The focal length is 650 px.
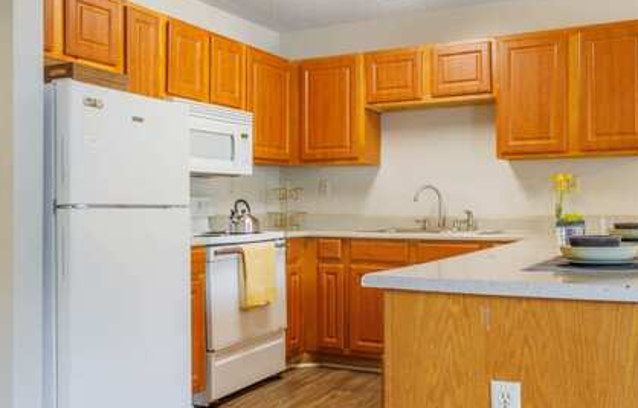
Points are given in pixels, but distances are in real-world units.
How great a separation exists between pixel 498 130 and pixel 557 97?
0.39m

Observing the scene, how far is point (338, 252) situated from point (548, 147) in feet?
4.70

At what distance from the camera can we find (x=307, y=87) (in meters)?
4.54

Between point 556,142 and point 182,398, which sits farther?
point 556,142

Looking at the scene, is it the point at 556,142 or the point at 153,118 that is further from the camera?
the point at 556,142

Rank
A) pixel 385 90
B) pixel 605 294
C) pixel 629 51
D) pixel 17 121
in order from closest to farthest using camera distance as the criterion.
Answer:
pixel 605 294, pixel 17 121, pixel 629 51, pixel 385 90

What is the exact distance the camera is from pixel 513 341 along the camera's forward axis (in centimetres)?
144

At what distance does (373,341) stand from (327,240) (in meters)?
0.69

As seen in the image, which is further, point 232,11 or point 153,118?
point 232,11

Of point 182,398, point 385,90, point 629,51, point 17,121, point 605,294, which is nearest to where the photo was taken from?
point 605,294

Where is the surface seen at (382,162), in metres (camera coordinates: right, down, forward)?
(0.45, -0.29, 4.65)

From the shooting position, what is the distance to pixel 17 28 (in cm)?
239

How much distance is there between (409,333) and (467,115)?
302cm

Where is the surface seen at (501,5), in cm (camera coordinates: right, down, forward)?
(119, -129, 419)

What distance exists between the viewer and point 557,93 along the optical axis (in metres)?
3.77

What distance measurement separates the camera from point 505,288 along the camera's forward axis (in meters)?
1.41

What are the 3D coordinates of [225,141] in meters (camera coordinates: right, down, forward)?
(-0.55, -0.37, 3.88)

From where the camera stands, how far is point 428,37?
443 cm

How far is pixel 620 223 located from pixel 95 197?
2726 millimetres

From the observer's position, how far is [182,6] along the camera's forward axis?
159 inches

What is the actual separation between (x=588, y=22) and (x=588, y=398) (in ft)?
10.4

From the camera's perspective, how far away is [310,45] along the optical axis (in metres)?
4.88

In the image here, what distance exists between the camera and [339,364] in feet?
13.9
